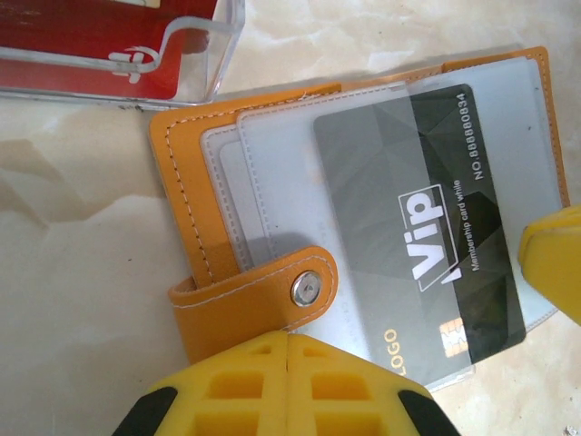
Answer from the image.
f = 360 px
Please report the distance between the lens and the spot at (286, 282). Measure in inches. 3.5 inches.
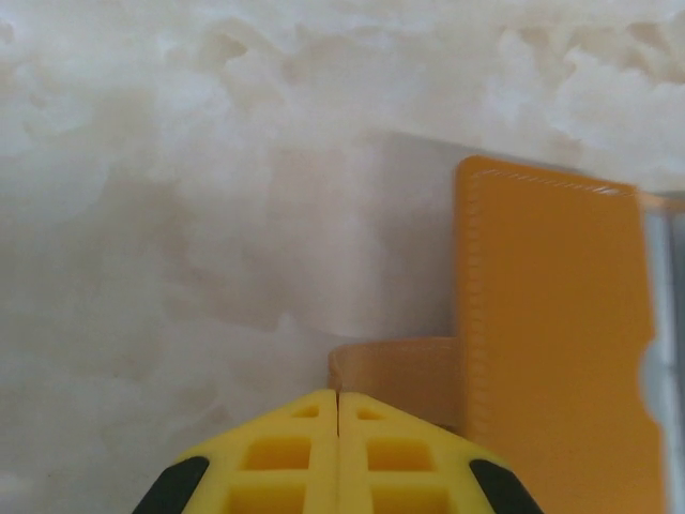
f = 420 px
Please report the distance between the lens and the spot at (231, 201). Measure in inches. 4.8 inches.
